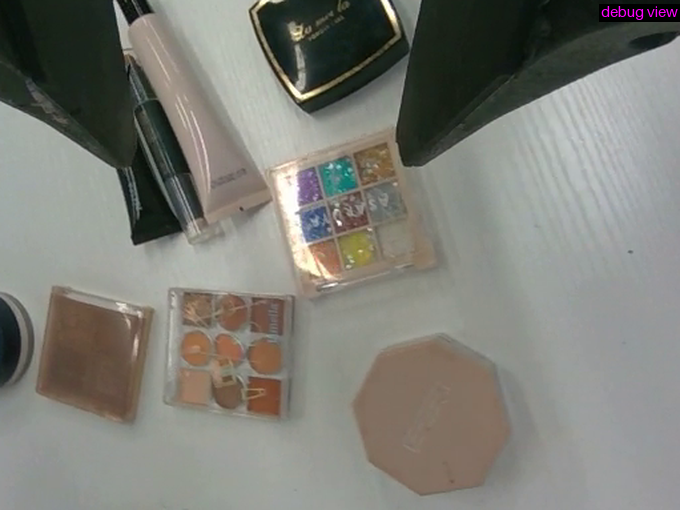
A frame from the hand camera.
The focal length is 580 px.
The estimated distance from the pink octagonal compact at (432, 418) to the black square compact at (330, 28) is 0.189 m.
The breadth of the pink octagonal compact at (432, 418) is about 0.063 m.
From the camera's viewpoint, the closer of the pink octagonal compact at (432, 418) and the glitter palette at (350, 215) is the pink octagonal compact.
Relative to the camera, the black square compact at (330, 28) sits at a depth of 0.284 m.
